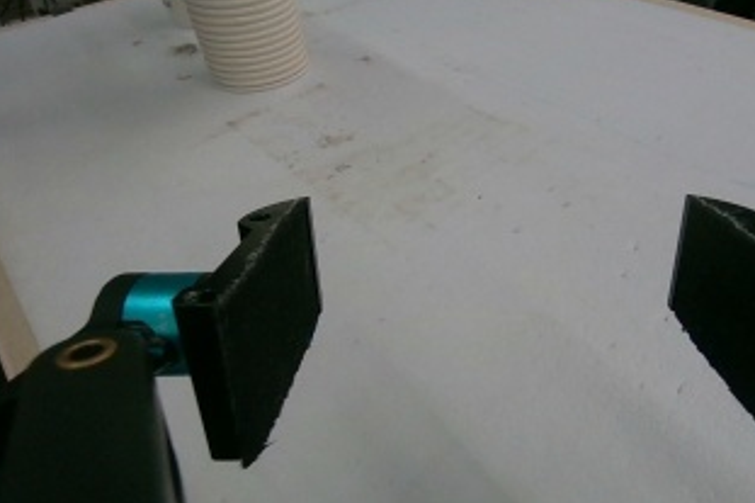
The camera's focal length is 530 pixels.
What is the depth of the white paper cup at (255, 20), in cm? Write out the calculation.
Physical span: about 7.1 cm
Edges: (197, 35), (298, 9)
Apparent span = sqrt((298 - 197)^2 + (35 - 9)^2) = 104 px
Depth = focal length * physical span / apparent span = 530 * 7.1 / 104 = 36.2 cm
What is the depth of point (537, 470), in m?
0.17
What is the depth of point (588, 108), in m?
0.34
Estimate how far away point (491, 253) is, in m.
0.25
